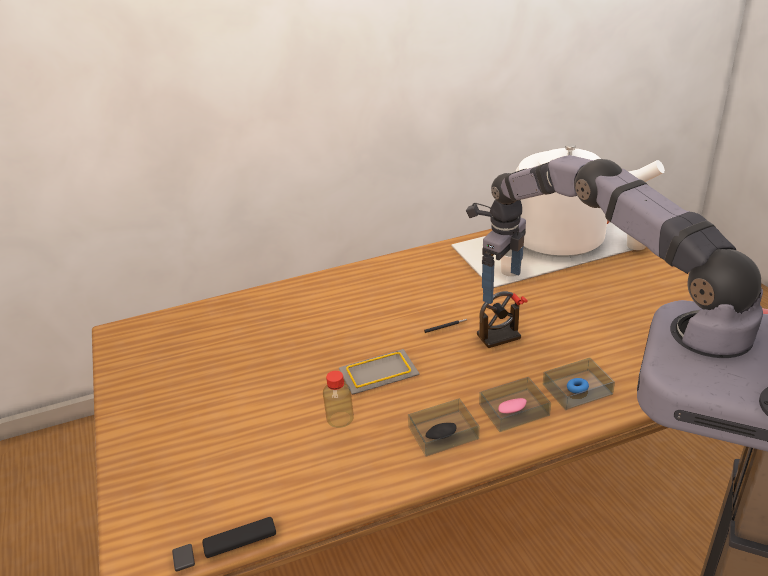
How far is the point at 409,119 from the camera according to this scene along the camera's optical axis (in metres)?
2.682

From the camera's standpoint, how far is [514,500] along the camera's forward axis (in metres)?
2.311

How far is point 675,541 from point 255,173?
6.144 feet

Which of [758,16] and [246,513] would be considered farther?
[758,16]

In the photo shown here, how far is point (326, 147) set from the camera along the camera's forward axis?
103.11 inches

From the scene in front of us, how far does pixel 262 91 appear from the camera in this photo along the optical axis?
242.9 centimetres

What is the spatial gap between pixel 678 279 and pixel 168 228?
68.59 inches

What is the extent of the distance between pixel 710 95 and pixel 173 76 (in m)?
2.338

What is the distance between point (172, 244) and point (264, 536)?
59.23 inches

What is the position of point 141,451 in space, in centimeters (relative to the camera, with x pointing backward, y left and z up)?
(-158.2, 55.1, -37.1)

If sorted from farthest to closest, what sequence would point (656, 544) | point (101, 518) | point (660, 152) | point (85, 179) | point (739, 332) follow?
point (660, 152) → point (85, 179) → point (656, 544) → point (101, 518) → point (739, 332)

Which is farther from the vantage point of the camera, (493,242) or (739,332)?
(493,242)

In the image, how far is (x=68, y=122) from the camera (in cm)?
225.8

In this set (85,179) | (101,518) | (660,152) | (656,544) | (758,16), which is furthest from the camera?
(660,152)

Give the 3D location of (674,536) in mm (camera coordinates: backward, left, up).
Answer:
(-2158, -900, -770)

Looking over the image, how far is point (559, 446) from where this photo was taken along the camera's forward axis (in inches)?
59.73

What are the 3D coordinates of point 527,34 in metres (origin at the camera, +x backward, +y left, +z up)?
(-2.678, -0.551, 0.974)

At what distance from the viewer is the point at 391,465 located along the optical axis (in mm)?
1500

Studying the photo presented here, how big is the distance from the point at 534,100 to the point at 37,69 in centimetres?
181.9

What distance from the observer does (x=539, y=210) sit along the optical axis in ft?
6.819

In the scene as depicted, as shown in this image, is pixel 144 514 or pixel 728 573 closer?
pixel 728 573

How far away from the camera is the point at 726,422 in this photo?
1058mm

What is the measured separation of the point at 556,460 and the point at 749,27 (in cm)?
239.7
